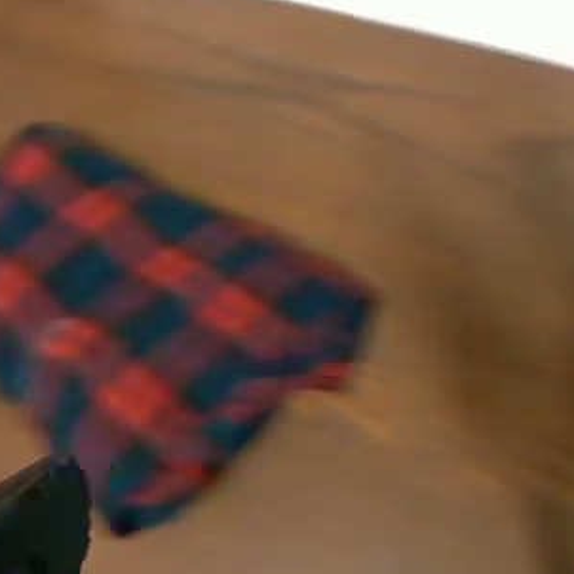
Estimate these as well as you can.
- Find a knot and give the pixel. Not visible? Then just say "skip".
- skip
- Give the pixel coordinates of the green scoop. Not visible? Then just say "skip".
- skip
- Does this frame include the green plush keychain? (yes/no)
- no
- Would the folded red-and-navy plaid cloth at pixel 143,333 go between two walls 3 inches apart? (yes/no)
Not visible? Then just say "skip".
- no
